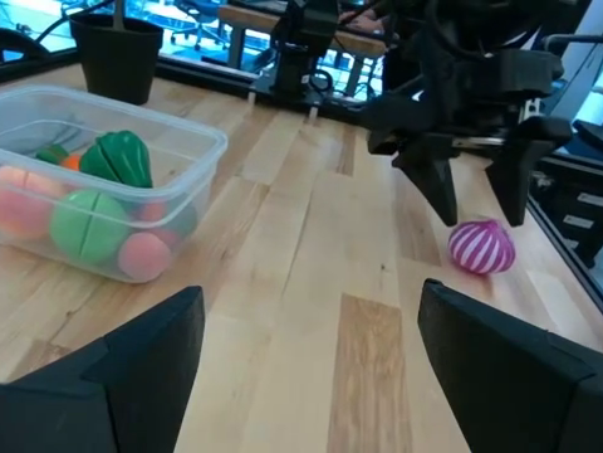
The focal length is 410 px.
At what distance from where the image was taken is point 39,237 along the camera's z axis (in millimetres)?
255

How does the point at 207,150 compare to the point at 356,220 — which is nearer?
the point at 207,150

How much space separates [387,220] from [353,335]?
0.183m

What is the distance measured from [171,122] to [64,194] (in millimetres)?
113

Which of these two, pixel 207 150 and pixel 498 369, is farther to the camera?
pixel 207 150

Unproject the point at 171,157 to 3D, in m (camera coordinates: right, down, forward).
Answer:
(-0.106, -0.056, 0.325)

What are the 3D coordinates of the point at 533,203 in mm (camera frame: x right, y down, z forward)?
(311, -31, 571)

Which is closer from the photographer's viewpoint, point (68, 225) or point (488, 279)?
point (68, 225)

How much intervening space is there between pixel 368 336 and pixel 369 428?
0.071 metres

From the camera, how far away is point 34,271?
26.2 cm

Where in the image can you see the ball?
(481, 246)

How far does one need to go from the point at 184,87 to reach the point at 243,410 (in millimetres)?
600

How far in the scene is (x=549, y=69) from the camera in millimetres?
327

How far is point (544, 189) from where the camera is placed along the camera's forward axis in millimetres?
715

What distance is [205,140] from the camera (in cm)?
31.0

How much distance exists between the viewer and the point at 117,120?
0.320 meters

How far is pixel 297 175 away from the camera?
485 millimetres

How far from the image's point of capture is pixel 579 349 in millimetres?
71
